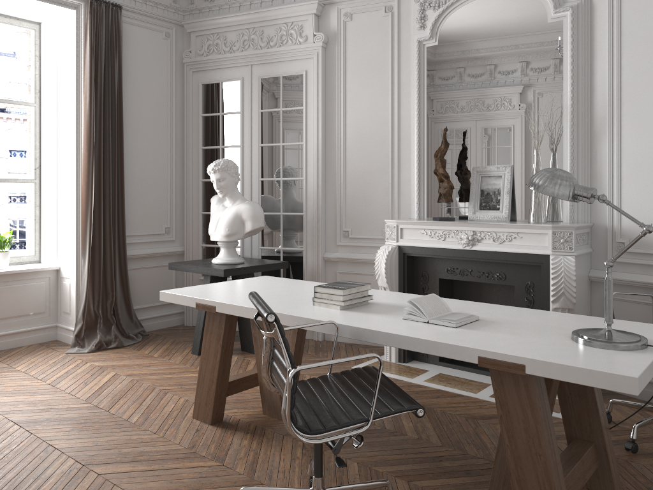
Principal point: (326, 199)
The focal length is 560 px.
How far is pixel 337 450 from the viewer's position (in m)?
2.05

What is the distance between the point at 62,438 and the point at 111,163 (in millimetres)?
2742

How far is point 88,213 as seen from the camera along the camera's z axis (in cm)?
501

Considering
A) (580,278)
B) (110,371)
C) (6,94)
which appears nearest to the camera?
(580,278)

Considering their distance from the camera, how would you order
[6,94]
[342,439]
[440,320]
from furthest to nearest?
[6,94] → [440,320] → [342,439]

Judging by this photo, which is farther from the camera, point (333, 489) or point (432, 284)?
point (432, 284)

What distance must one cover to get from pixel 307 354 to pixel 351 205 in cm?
137

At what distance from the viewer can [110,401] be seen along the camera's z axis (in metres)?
3.65

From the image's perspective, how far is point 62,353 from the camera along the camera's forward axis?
481 centimetres

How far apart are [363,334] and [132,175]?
3.74 m

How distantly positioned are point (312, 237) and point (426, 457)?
2667mm

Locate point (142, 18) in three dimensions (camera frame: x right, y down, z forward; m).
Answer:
(-1.81, -1.78, 5.56)

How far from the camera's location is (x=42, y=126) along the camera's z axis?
5.45m

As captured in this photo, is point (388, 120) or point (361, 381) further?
point (388, 120)

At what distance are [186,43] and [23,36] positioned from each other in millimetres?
3472

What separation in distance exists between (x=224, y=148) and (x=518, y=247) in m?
3.07

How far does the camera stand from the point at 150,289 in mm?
5636

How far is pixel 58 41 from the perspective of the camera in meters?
5.27

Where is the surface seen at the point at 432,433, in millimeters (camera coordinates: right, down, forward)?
(591, 1312, 3157)

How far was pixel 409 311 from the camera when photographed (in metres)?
2.63

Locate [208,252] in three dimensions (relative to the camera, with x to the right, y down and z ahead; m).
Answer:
(-1.21, 0.54, 5.76)

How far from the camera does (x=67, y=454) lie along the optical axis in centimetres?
290

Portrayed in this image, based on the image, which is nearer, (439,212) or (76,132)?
(439,212)
